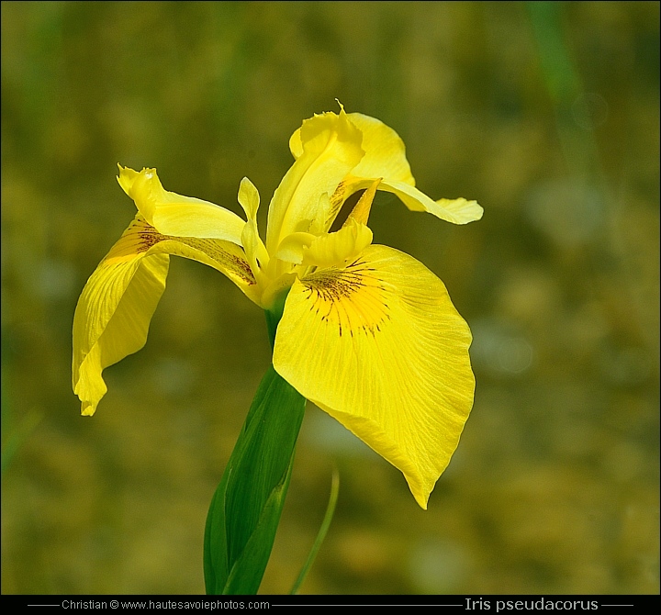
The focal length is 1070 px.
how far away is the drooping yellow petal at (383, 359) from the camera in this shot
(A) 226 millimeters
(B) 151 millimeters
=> A
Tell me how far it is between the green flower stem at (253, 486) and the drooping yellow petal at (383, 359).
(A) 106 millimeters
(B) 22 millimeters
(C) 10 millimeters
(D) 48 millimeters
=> D
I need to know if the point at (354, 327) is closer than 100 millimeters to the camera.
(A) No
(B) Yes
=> A
